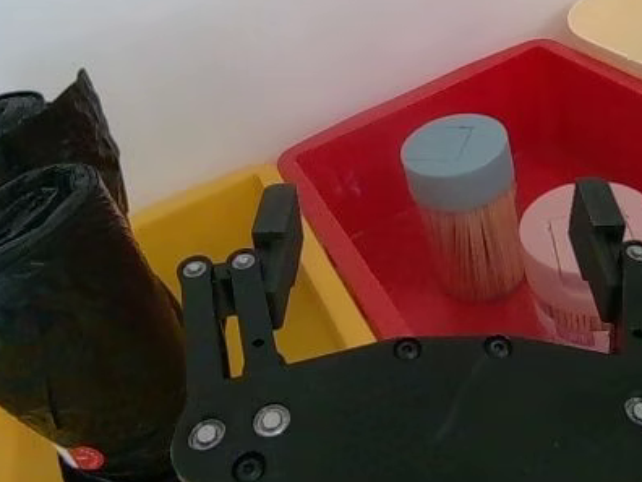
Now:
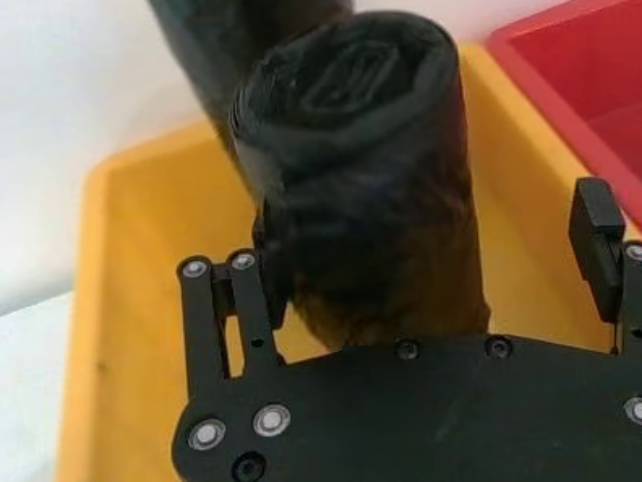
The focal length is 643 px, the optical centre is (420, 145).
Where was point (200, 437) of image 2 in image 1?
on the gripper
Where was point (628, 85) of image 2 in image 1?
hidden
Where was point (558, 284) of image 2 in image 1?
hidden
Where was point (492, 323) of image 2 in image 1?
hidden
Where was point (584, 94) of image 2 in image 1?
[384, 194]
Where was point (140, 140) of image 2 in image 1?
out of view
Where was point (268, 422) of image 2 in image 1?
on the gripper
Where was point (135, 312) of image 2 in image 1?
out of view
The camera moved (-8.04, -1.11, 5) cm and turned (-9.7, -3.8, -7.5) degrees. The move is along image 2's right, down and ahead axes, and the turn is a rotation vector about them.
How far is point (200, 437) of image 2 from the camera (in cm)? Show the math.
Same point in image 1: it moves with the camera, so can't triangulate
Estimated depth ≈ 10.0 cm
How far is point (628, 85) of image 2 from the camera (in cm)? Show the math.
Same point in image 1: hidden, so can't triangulate
Estimated depth ≈ 33.6 cm
